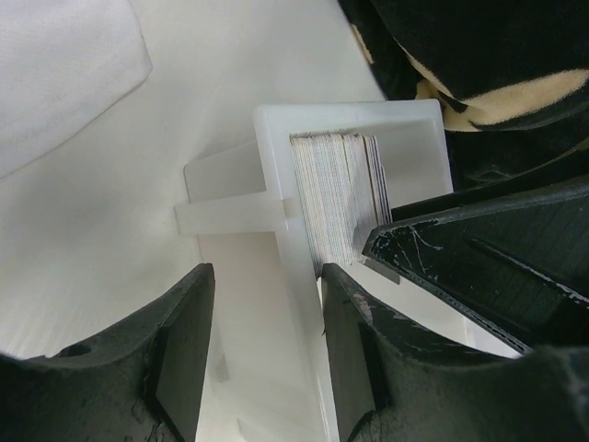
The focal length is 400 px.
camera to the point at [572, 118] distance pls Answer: ~0.295 m.
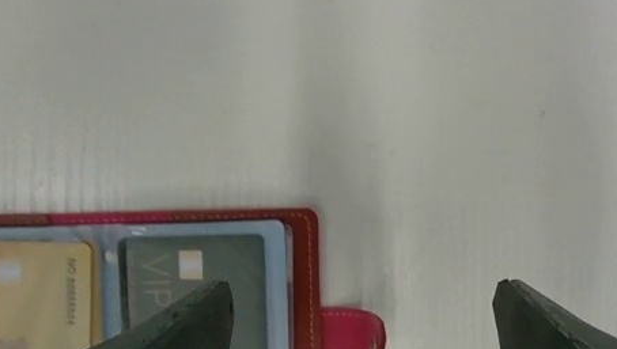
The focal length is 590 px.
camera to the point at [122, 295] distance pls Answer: ~0.224 m.
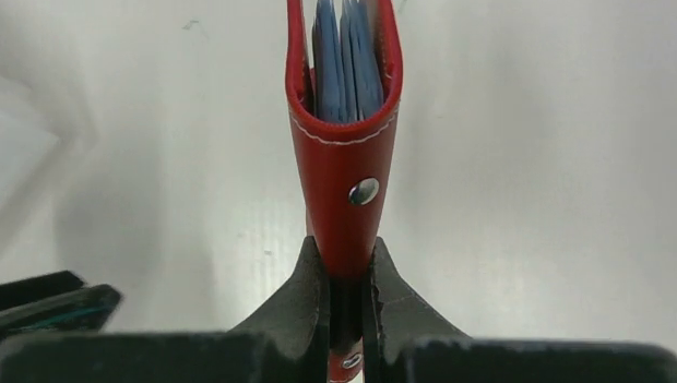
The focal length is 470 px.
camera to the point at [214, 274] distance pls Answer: ~0.292 m.
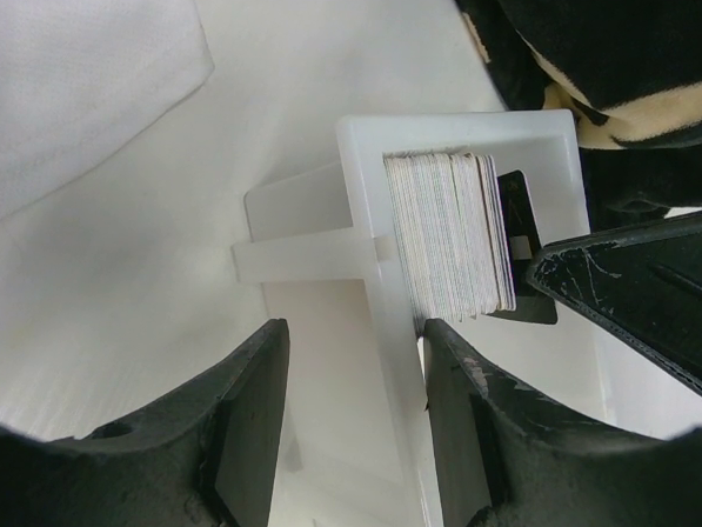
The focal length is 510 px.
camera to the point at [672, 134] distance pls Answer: ~0.276 m.
